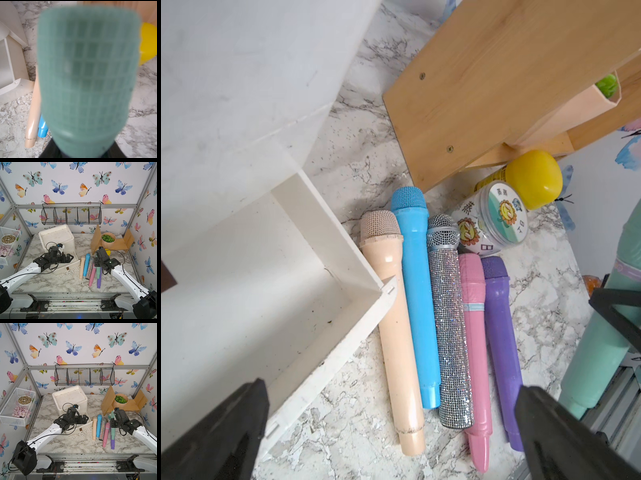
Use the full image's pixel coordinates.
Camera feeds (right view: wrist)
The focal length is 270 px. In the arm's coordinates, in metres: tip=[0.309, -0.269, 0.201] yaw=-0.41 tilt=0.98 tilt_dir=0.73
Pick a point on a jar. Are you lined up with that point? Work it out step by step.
Jar: pixel (494, 221)
Going straight down, the gripper lands at: (309, 380)
Error right in the image: about 0.197 m
Error up in the image: about 0.152 m
Image right, in the arm's axes = (cos(yaw), sin(yaw)) = (cos(-0.41), sin(-0.41)) = (0.917, -0.399)
Image up, in the arm's axes = (-sin(yaw), cos(yaw)) = (0.399, 0.917)
Move = error right * image right + error up * image up = 0.197 * (0.917, -0.399) + 0.152 * (0.399, 0.917) = (0.241, 0.061) m
New position = tip + move = (0.309, -0.269) + (0.241, 0.061) = (0.550, -0.208) m
Distance to move = sqrt(0.241^2 + 0.061^2) = 0.249 m
Lined up (within 0.02 m)? 0.249 >= 0.02, so no
